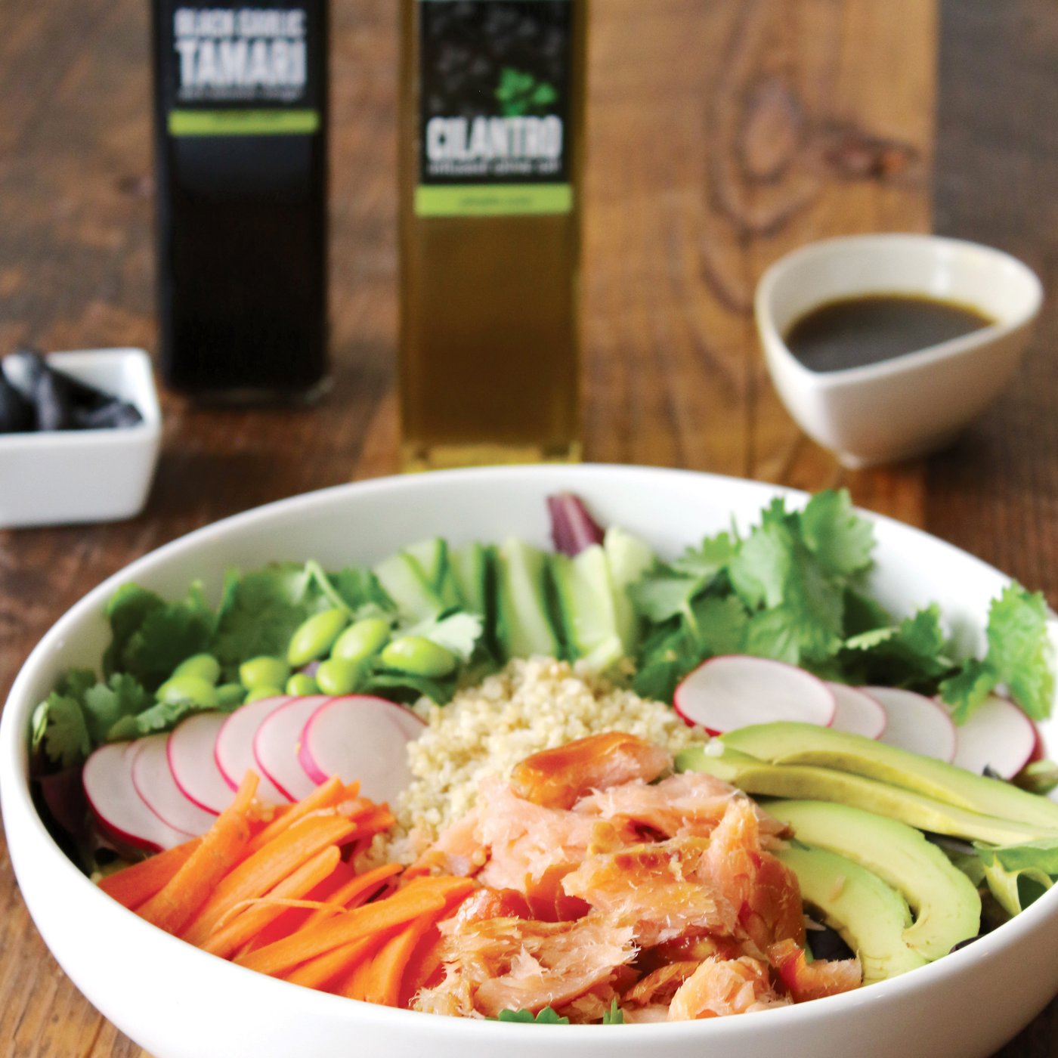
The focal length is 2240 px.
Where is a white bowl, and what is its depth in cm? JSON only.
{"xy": [910, 378], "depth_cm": 61.9}
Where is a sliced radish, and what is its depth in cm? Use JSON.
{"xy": [753, 695], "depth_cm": 50.6}
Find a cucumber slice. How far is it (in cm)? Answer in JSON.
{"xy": [623, 579], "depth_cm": 55.0}
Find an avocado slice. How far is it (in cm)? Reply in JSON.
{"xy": [854, 793], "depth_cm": 46.8}
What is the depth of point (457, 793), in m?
0.474
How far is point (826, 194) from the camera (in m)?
0.848
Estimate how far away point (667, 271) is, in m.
0.782
